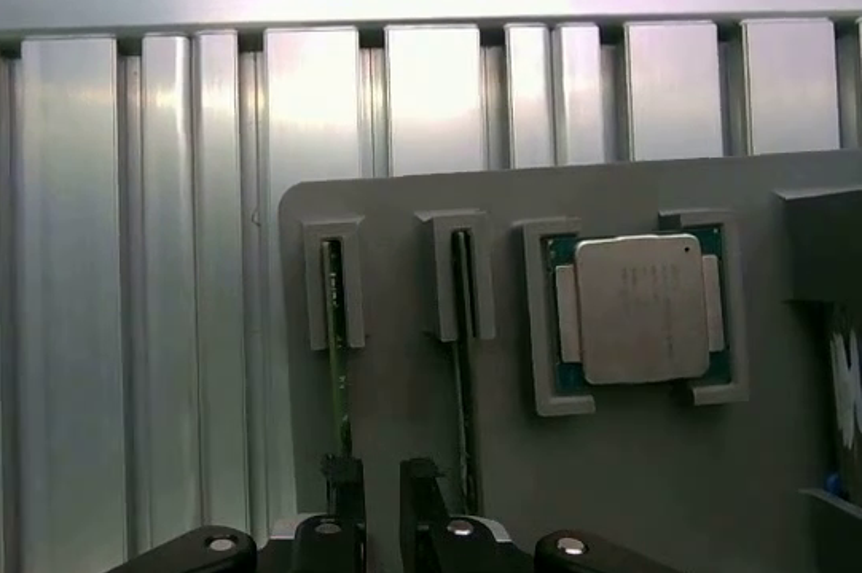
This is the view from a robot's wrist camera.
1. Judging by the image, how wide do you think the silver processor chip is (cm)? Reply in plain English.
3.7 cm wide.
